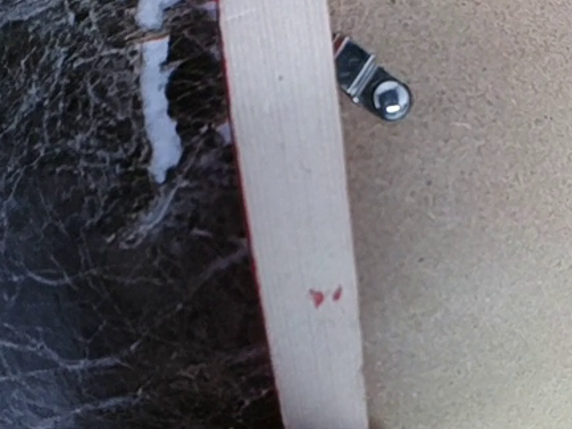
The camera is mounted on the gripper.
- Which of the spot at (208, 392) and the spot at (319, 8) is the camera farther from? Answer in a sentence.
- The spot at (208, 392) is further.
